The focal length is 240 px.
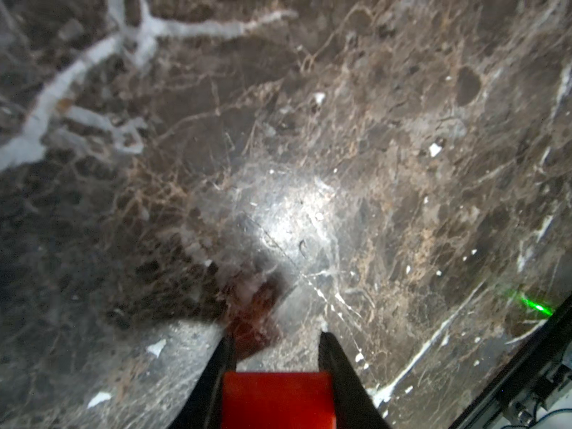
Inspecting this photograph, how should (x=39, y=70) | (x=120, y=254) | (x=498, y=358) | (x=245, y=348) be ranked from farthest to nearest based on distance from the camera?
(x=498, y=358) > (x=245, y=348) > (x=120, y=254) > (x=39, y=70)

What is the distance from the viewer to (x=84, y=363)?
86mm

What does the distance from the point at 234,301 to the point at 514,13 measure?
178 mm

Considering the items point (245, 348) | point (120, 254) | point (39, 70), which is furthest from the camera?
point (245, 348)

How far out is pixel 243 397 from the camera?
7.1 cm

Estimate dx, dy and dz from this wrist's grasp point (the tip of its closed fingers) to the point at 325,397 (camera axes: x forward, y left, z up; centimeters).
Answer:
(-2.4, -1.7, -0.2)

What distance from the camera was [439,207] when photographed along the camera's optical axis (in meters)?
0.136

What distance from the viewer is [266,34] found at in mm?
78

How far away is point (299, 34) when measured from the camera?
0.268ft

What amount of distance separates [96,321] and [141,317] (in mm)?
14

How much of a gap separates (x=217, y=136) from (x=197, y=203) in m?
0.023

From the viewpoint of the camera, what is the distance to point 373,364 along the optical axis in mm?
155

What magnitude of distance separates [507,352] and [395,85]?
25.2cm

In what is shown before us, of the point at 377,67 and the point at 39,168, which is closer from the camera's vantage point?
the point at 39,168

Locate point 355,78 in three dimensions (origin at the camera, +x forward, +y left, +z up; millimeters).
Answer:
(95, -27, 50)

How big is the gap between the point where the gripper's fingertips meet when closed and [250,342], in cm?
2.1

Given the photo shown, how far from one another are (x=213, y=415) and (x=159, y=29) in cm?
10.1

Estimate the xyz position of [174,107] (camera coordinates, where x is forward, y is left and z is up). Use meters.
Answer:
(0.074, 0.036, 0.032)

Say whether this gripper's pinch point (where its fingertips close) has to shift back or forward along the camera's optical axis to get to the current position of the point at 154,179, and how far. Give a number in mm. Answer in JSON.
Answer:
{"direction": "back", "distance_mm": 19}

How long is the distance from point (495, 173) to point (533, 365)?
20.7 cm

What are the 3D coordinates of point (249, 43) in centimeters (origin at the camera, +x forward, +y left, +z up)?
(7.7, 1.2, 5.2)

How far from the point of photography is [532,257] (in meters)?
0.192

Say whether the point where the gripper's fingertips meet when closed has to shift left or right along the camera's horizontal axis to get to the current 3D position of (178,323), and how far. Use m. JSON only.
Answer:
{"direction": "left", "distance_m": 0.038}

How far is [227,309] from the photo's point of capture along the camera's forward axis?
10.3 centimetres

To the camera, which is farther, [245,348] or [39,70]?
[245,348]

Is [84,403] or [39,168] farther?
[84,403]

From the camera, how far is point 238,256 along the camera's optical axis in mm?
97
